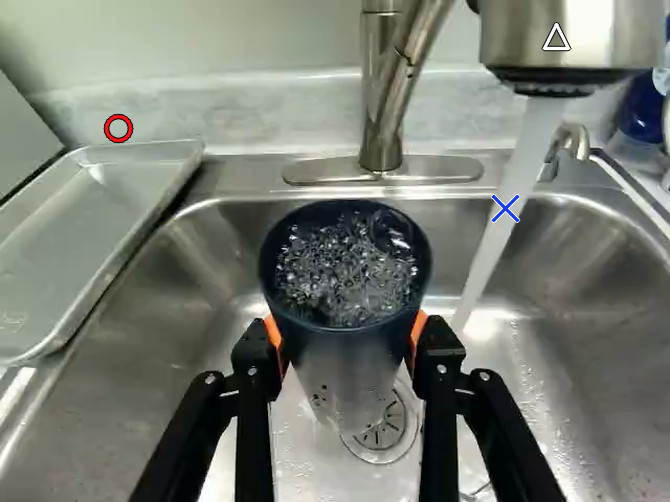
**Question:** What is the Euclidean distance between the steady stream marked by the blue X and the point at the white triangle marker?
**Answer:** 6.3 cm

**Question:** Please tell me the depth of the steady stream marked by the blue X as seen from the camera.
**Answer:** 11.4 cm

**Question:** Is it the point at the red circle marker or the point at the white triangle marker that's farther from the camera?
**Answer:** the point at the red circle marker

